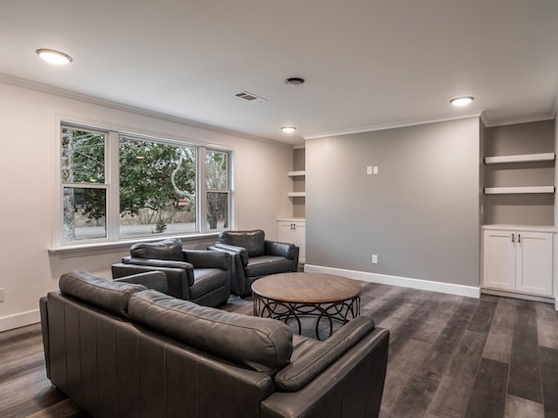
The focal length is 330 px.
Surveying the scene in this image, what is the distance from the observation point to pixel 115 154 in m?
3.91

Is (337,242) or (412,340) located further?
(337,242)

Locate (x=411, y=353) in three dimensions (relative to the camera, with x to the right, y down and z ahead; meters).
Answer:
(1.06, 1.16, 2.60)

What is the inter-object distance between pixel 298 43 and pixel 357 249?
11.2 feet

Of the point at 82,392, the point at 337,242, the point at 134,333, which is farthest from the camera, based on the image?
the point at 337,242

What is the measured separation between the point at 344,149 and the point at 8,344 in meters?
4.59

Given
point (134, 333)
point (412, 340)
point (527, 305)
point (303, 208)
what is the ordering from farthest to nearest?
point (303, 208), point (527, 305), point (412, 340), point (134, 333)

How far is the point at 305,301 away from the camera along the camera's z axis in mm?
2512

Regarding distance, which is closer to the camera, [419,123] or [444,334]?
[444,334]

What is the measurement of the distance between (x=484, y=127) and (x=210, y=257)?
412cm

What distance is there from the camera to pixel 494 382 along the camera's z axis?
7.17 feet

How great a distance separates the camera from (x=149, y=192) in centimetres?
438

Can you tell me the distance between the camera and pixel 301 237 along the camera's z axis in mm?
5949

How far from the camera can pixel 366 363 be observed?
1.33 m

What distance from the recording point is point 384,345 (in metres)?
1.51

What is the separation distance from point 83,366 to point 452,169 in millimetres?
4304

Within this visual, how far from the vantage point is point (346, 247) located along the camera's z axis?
5.16 metres

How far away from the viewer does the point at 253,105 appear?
384 cm

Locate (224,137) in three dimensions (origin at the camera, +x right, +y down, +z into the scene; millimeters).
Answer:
(-862, -1128, 5170)

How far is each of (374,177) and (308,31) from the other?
3.05 meters

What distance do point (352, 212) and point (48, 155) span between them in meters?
3.94

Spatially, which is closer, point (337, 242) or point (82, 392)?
point (82, 392)

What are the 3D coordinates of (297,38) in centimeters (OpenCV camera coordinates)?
(13, -120, 229)
